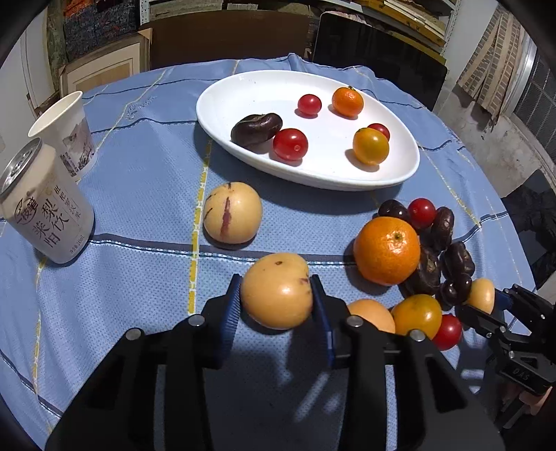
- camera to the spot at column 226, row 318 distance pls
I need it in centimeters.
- ~8.3 centimetres.
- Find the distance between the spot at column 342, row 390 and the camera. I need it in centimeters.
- ~10.0 centimetres.
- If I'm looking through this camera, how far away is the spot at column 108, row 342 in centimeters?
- ~9.2 centimetres.
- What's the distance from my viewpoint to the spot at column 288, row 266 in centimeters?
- ~10.4 centimetres.
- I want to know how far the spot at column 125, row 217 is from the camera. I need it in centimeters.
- ~14.2 centimetres.
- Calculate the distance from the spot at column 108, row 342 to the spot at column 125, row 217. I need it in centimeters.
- ~9.8 centimetres.
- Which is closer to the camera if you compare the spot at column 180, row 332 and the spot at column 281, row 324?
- The spot at column 180, row 332.
